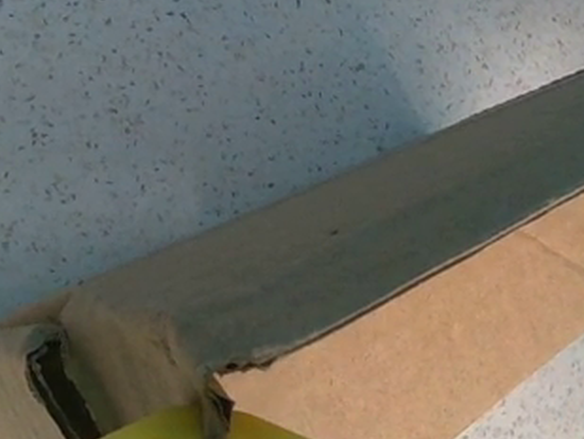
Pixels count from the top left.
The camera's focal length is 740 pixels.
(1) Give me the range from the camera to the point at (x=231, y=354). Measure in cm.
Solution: I'd estimate 9.4 cm.
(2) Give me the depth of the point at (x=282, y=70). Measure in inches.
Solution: The camera is 14.1 in from the point at (x=282, y=70).
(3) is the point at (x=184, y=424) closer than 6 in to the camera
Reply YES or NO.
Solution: YES.
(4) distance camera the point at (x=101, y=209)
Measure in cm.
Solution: I'd say 28.6 cm.
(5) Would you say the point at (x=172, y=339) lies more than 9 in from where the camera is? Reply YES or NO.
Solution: NO.
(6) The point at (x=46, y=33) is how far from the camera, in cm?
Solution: Somewhere near 28.6 cm.
